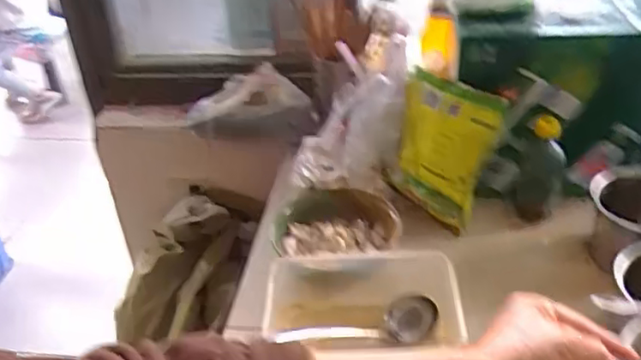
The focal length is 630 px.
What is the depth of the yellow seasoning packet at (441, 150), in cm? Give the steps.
Opposite edges: (480, 90), (434, 218)
True size ≈ 20.3 cm
Size in pixels = √((480 − 434)² + (218 − 90)²) = 136 px
Distance = focal length × true size ÷ size in pixels = 630 × 20.3 ÷ 136 = 94.0 cm
